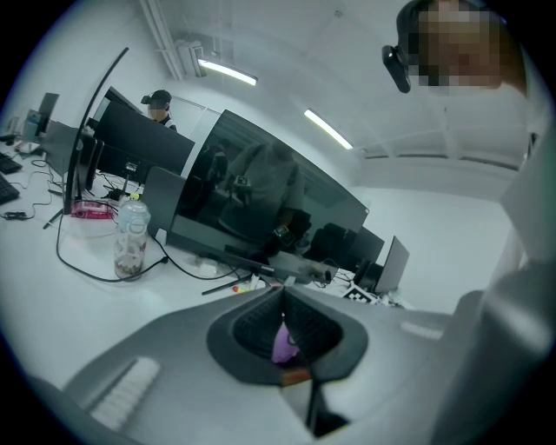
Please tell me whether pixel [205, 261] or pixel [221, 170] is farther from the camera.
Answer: The more distant is pixel [205, 261].
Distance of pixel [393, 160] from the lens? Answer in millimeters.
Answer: Its depth is about 2656mm.
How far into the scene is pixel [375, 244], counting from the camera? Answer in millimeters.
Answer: I'd estimate 1045mm.
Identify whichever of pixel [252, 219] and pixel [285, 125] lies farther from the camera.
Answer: Pixel [285, 125] sits farther back.
